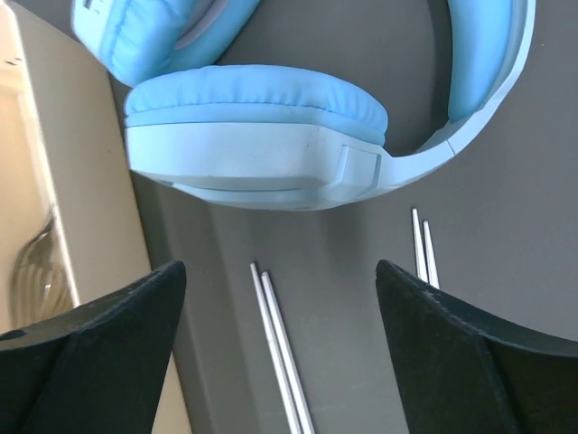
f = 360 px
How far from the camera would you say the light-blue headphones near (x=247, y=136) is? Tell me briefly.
0.130 m.
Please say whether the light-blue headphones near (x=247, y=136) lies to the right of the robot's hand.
No.
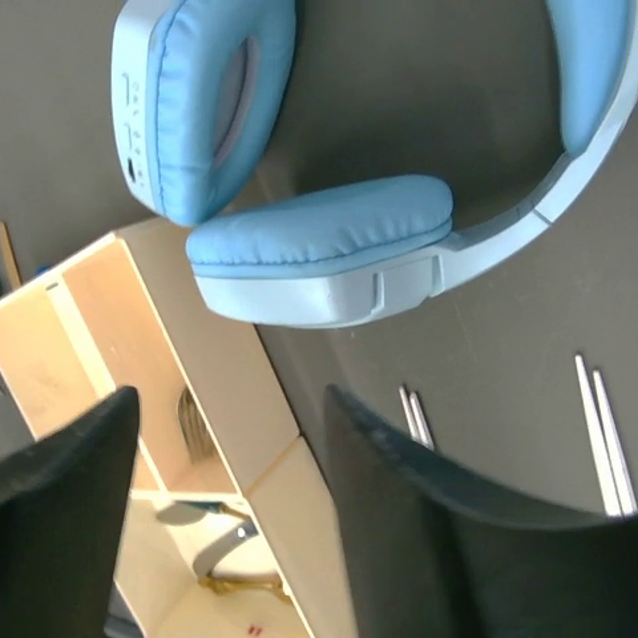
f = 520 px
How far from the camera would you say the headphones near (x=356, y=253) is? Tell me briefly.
0.185 m.
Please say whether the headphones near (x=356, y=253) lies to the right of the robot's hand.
Yes.
